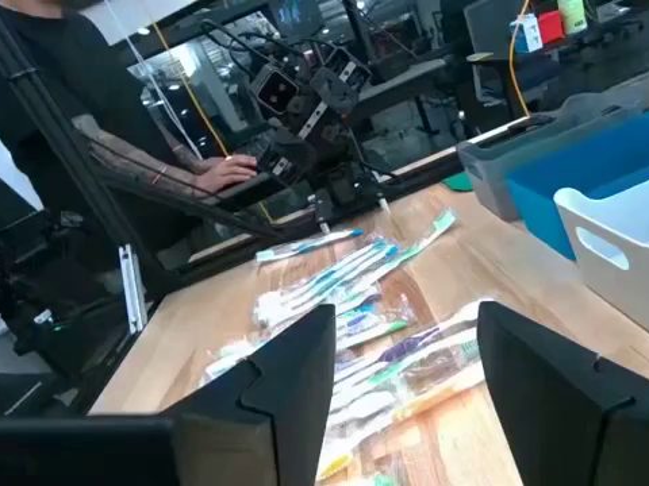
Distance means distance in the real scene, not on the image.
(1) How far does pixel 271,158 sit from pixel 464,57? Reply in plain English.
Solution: Looks like 3291 mm.
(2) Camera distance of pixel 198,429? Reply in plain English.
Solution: Maybe 40 mm.
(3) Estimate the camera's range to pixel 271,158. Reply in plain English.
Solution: Estimated at 575 mm.
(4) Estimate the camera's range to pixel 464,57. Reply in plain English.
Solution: 3337 mm or so.
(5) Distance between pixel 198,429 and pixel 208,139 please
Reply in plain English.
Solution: They're about 3903 mm apart.
